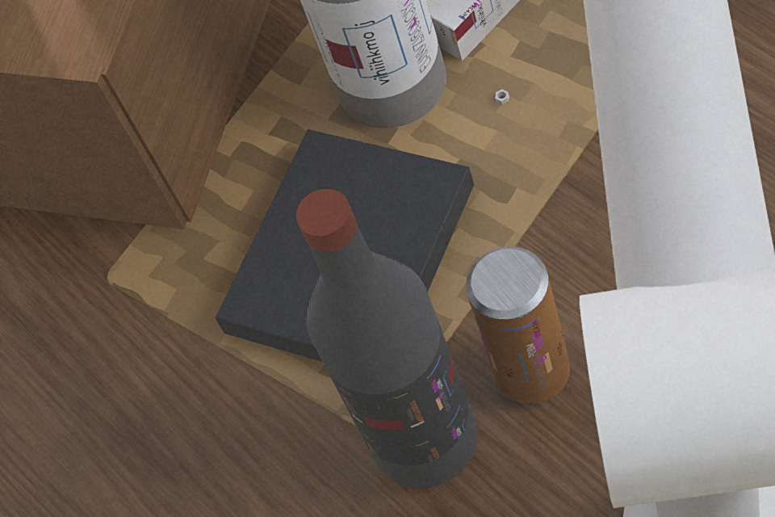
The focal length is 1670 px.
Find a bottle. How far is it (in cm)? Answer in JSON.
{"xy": [385, 350], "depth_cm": 98.4}
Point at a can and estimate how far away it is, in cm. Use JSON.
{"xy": [518, 324], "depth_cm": 106.0}
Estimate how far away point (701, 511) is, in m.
0.97
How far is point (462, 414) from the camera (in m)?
1.11
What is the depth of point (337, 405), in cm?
119.2
